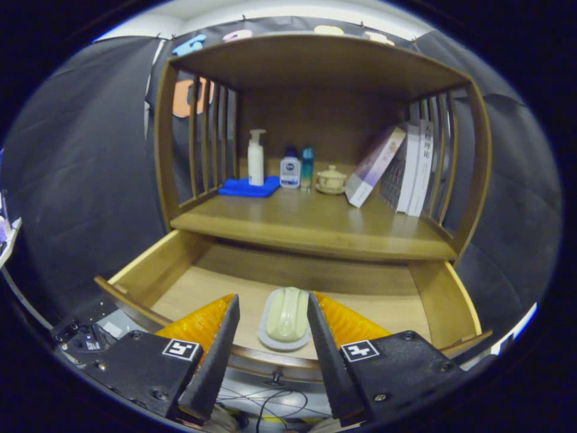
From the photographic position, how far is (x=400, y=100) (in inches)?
15.42

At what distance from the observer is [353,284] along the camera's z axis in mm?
338

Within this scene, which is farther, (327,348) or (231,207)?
(231,207)

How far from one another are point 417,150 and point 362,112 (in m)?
0.224

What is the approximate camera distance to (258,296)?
0.305 metres

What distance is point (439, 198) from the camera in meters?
0.314

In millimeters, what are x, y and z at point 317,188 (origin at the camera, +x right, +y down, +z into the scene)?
(82, -91, 544)

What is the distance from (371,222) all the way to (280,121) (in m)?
0.420

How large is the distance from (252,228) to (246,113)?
0.450 meters

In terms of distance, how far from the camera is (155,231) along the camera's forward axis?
1.005 m

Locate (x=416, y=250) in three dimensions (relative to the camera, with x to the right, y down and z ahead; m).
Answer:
(0.207, 0.061, 0.256)

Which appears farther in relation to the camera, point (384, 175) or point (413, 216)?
point (384, 175)

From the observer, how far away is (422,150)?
332 mm

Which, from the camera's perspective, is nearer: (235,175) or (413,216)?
(413,216)

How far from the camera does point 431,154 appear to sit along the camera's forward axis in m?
0.327

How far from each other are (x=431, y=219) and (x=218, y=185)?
535mm

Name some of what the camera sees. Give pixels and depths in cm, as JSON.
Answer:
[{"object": "light grey dish", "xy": [275, 343], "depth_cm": 19.9}, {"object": "lidded ceramic cup", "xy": [331, 179], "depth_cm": 49.4}, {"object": "wooden drawer", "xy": [161, 264], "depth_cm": 27.5}, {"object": "white pump bottle", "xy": [256, 157], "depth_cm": 50.8}, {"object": "blue cloth", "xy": [249, 187], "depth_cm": 48.3}]

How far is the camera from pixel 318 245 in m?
0.276
